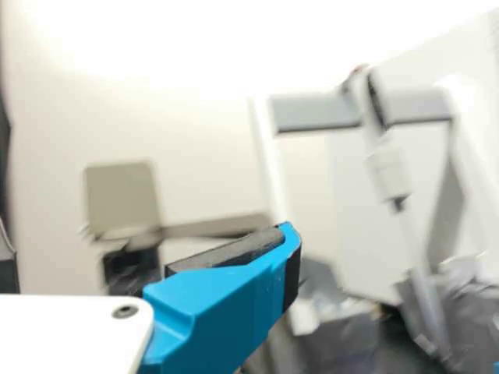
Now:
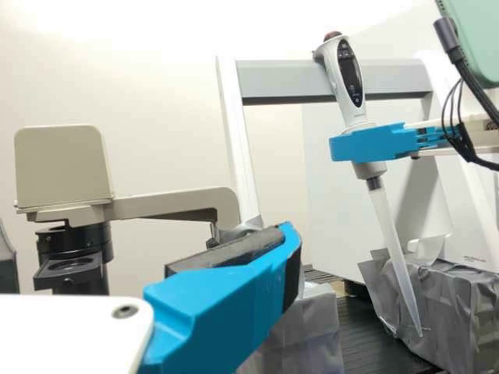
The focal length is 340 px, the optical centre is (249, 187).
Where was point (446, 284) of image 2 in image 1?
[480, 304]
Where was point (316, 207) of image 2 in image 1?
[346, 229]
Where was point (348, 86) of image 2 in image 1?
[372, 116]
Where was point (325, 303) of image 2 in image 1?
[361, 322]
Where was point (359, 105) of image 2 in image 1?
[384, 131]
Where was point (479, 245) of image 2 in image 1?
out of view
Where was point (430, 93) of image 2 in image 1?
[451, 119]
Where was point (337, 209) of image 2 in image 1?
[366, 230]
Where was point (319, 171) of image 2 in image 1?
[346, 194]
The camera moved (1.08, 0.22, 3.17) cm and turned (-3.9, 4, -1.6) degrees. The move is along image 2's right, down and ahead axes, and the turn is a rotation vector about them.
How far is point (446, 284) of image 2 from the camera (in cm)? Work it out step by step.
Same point in image 1: (480, 304)
Lens distortion: small
Without the rotation = (480, 304) rotated by (3.9, -4, 1.6) degrees = (440, 280)
Disparity in x = 440 - 446 = -6 px, too small to triangulate
Estimated depth: about 39.5 cm
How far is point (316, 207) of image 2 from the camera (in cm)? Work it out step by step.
Same point in image 1: (346, 229)
Lens distortion: small
Without the rotation = (346, 229) rotated by (3.9, -4, 1.6) degrees = (319, 207)
Disparity in x = 319 - 316 = 3 px, too small to triangulate
Estimated depth: about 71.1 cm
